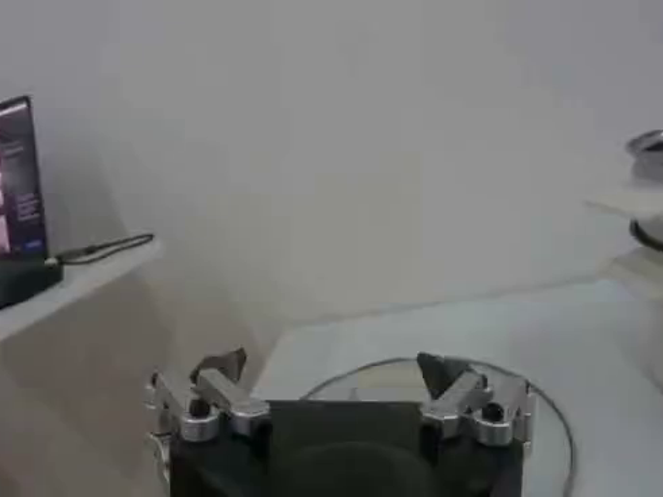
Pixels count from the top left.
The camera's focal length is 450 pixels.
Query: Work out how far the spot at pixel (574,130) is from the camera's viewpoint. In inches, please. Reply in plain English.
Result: The estimated depth of the spot at pixel (574,130) from the camera is 24.8 inches.
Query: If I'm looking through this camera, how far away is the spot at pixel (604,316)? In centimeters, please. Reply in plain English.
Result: The camera sees the spot at pixel (604,316) at a depth of 56.2 centimeters.
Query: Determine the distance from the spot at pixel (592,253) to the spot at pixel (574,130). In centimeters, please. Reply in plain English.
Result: The vector from the spot at pixel (592,253) to the spot at pixel (574,130) has a length of 18.0 centimeters.
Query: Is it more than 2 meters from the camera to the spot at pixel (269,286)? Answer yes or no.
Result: no
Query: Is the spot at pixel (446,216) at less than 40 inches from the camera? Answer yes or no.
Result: yes
